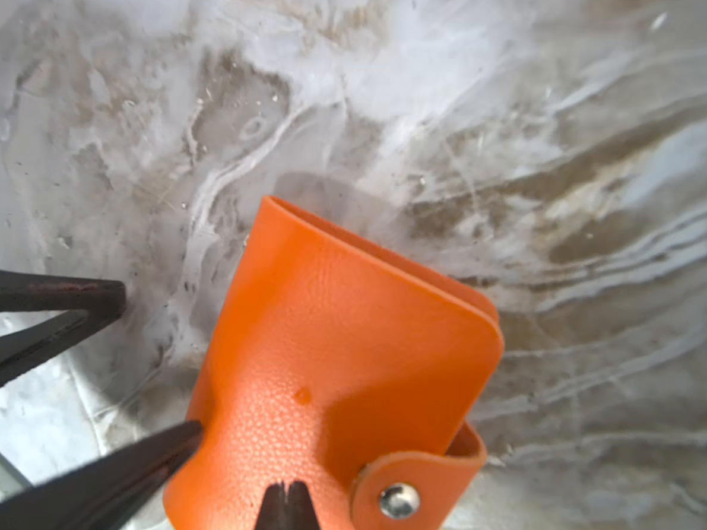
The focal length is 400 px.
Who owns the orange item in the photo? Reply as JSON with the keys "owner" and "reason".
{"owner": null, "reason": "The photo does not show who owns the orange item, so I can't tell."}
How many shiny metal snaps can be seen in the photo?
There is one shiny metal snap.
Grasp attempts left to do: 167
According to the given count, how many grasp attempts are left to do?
There are 167 grasp attempts left to do.
For the log: distance between the snap button at column 398, row 500 and the spot at column 428, row 111? [millimetres] Digits only.
93
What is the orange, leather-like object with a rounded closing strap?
It looks like a small card holder or wallet.
